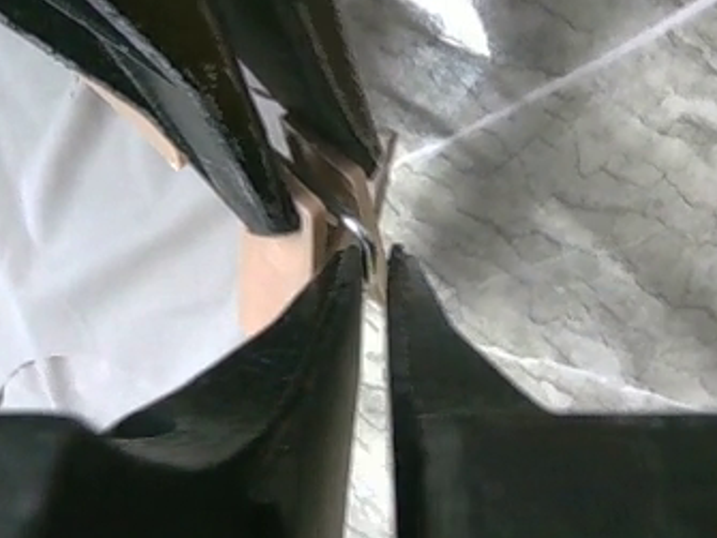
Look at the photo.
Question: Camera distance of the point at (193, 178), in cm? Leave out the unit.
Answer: 23.6

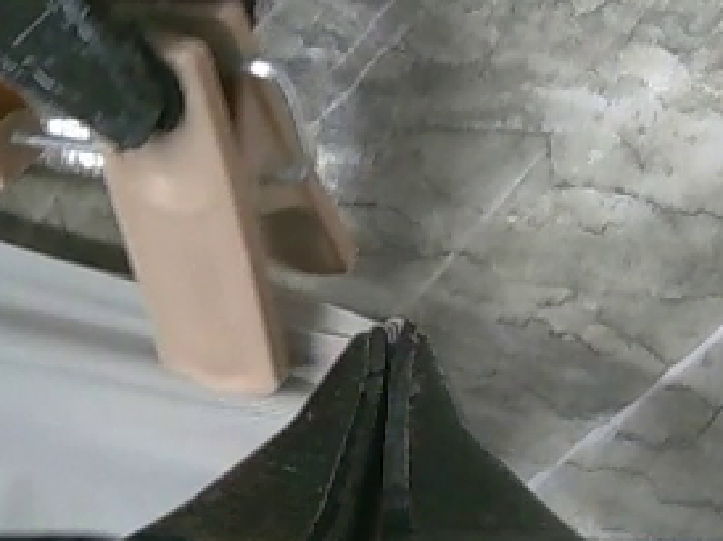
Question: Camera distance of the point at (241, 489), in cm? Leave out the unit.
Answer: 9.2

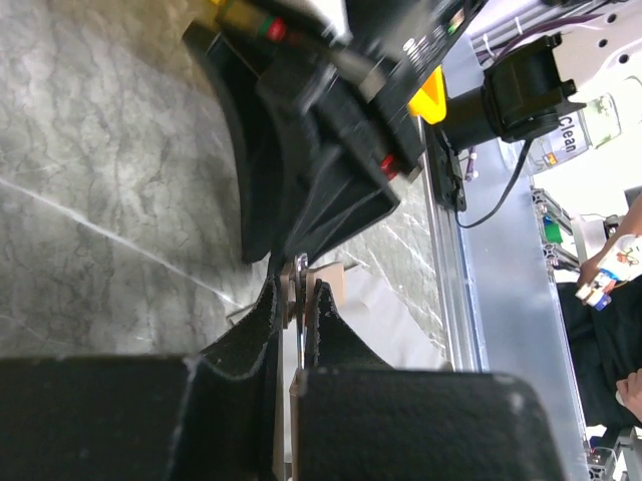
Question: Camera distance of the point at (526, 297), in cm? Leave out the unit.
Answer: 63.7

